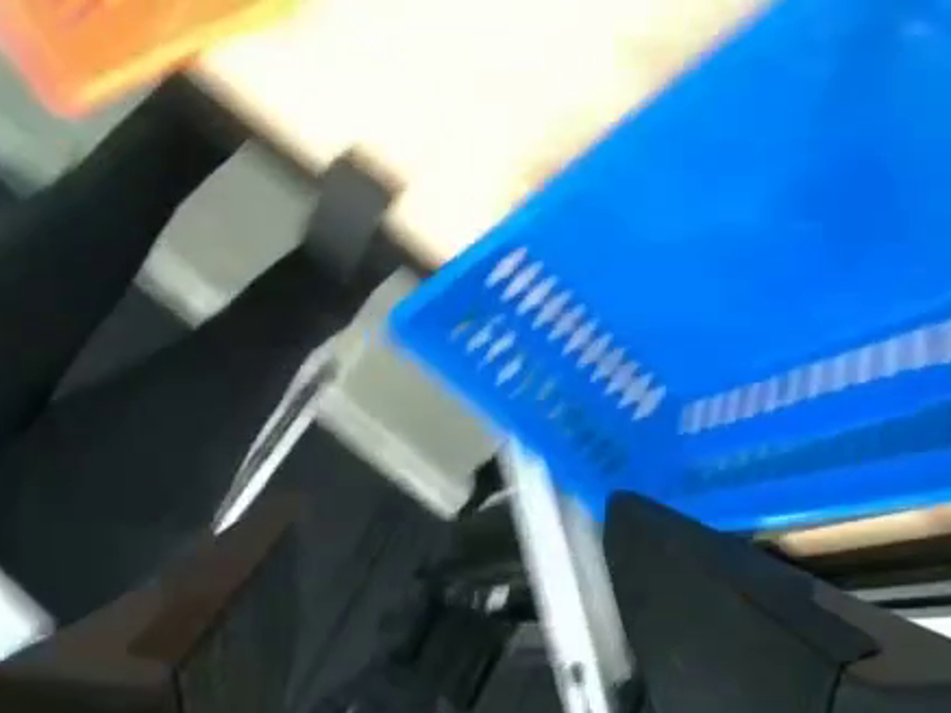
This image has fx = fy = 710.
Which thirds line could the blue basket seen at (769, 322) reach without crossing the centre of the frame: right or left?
Right
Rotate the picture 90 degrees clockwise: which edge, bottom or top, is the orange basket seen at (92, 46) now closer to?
Top
